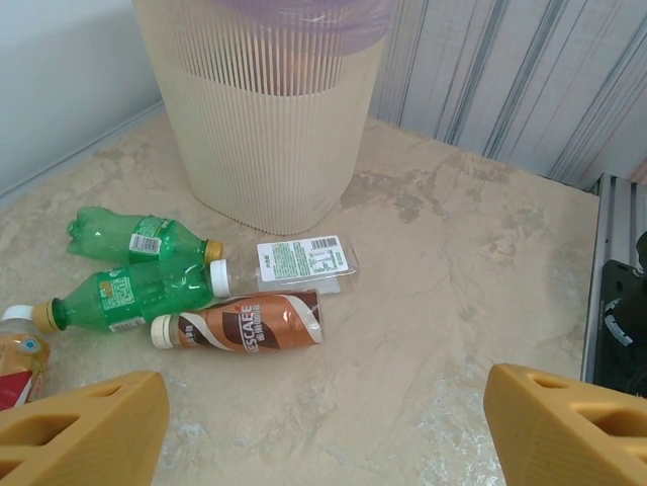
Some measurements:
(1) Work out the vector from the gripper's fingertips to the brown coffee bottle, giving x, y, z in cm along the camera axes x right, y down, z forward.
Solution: [-7.1, 4.2, 26.6]
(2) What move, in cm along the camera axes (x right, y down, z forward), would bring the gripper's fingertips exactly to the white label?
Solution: [-2.3, -0.9, 33.3]
